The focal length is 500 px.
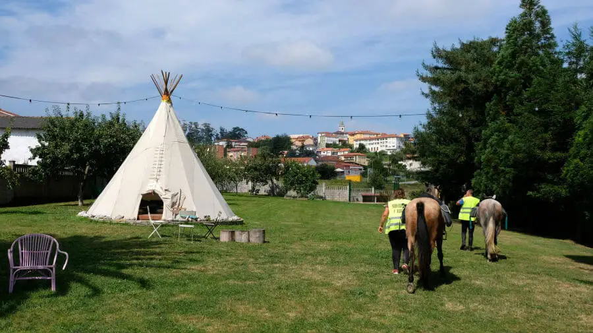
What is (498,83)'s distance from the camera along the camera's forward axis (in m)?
25.7

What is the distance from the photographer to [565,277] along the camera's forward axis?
10977 mm

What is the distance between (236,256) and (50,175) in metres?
20.5

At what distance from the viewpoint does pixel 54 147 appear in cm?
2620

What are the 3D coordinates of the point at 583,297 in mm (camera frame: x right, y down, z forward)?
(5095, 2328, 8945)

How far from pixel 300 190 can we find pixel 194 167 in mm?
29479

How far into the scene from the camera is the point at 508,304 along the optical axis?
8180 mm

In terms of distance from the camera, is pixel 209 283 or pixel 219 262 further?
pixel 219 262

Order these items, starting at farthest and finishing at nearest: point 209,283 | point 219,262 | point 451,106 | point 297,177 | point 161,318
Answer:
point 297,177
point 451,106
point 219,262
point 209,283
point 161,318

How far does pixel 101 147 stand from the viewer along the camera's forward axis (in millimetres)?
26969

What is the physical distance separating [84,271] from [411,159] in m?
28.7

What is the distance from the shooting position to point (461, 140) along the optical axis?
29.4 m

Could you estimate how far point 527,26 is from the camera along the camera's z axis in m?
25.4

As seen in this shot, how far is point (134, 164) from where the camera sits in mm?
20766

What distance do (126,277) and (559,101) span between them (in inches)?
677

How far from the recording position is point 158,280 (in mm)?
9102

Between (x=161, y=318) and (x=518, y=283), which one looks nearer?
(x=161, y=318)

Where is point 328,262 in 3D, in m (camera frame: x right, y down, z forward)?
(0.74, 2.23, 11.67)

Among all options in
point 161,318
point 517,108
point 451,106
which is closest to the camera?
point 161,318

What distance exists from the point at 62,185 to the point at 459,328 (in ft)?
98.3

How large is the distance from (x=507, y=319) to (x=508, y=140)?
16.4 m

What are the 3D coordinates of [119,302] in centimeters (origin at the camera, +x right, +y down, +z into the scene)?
(-267, 205, 759)
